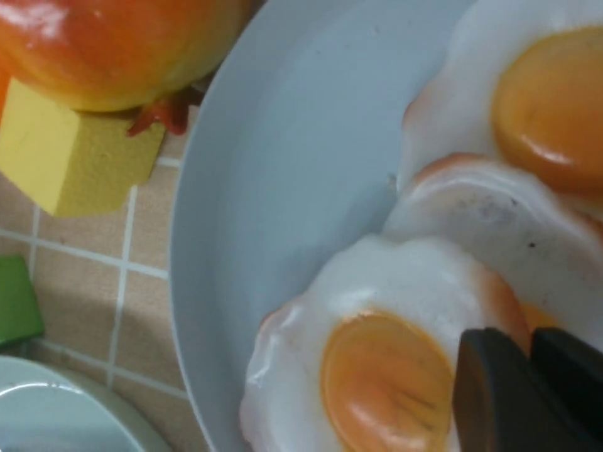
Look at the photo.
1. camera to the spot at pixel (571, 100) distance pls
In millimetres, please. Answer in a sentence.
Relative to the camera, the spot at pixel (571, 100) sits at a depth of 130 millimetres.
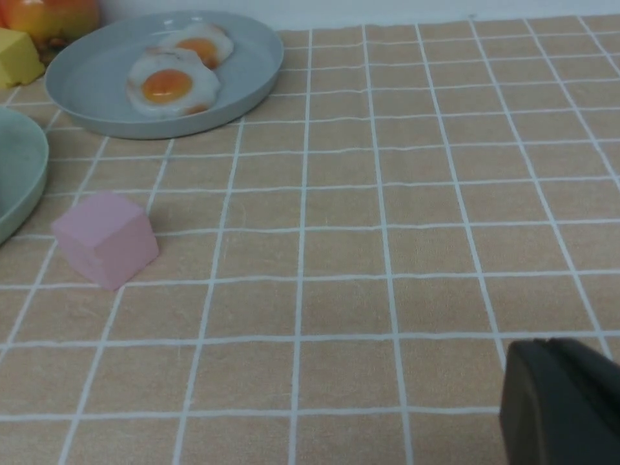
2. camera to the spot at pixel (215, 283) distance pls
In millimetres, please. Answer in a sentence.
Relative to the camera, the spot at pixel (215, 283) sits at a depth of 315 millimetres.
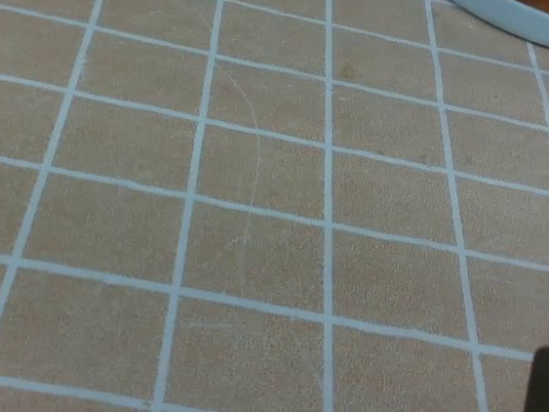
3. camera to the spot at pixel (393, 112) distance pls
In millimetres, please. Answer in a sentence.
Relative to the camera, the spot at pixel (393, 112) sits at a depth of 366 millimetres.
